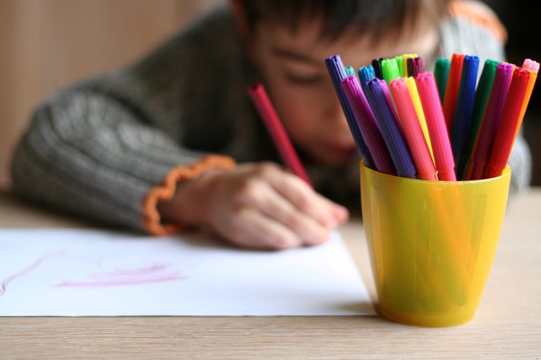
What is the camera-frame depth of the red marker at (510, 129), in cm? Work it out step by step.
Edges: (524, 70), (494, 177)
True size across the line of sight ≈ 6.2 cm
Size in the image = sqrt((524 - 494)^2 + (177 - 70)^2) = 111 px
Focal length ≈ 1490 px
Distance from the camera = focal length * true size / size in the image = 1490 * 6.2 / 111 = 83.2 cm
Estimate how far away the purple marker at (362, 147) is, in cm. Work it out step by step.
Edges: (331, 56), (373, 168)
True size across the line of sight ≈ 6.8 cm
Size in the image = sqrt((373 - 331)^2 + (168 - 56)^2) = 120 px
Distance from the camera = focal length * true size / size in the image = 1490 * 6.8 / 120 = 84.4 cm
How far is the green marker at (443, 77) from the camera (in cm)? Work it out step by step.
Edges: (449, 59), (442, 103)
True size across the line of sight ≈ 2.7 cm
Size in the image = sqrt((449 - 442)^2 + (103 - 59)^2) = 45 px
Distance from the camera = focal length * true size / size in the image = 1490 * 2.7 / 45 = 89.4 cm
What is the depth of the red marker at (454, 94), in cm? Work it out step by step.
Edges: (463, 54), (448, 131)
True size across the line of sight ≈ 4.6 cm
Size in the image = sqrt((463 - 448)^2 + (131 - 54)^2) = 78 px
Distance from the camera = focal length * true size / size in the image = 1490 * 4.6 / 78 = 87.9 cm
